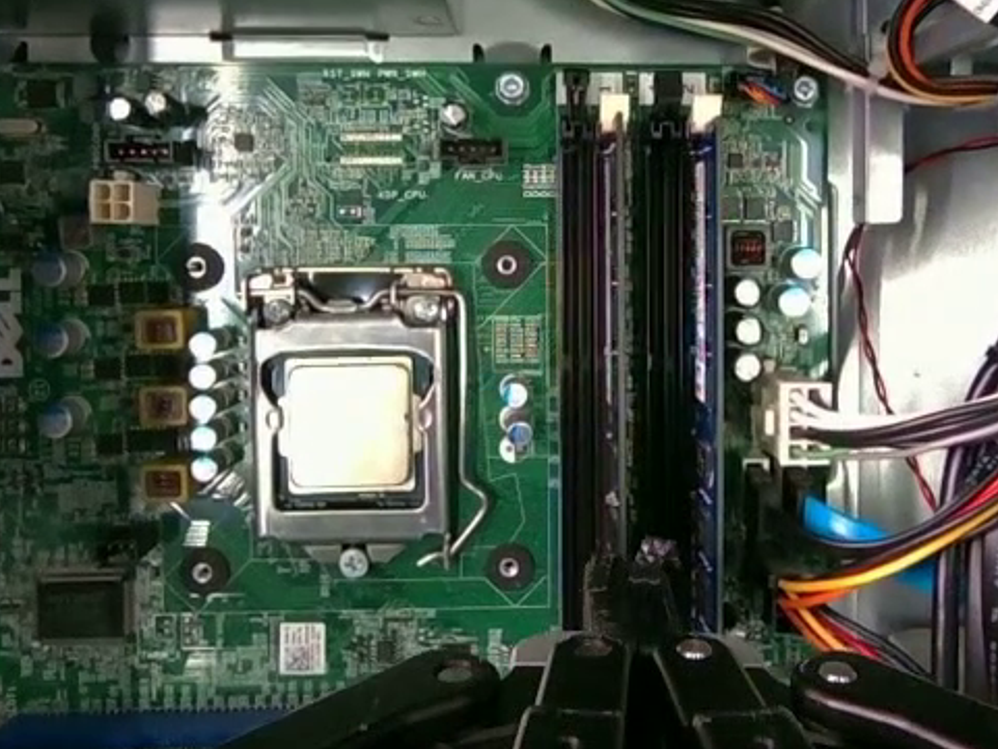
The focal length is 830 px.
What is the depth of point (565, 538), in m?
0.200
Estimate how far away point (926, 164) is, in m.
0.223
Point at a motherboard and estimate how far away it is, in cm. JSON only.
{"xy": [310, 359], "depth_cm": 19.6}
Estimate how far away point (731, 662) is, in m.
0.101
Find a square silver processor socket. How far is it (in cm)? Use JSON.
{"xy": [351, 407], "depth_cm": 19.6}
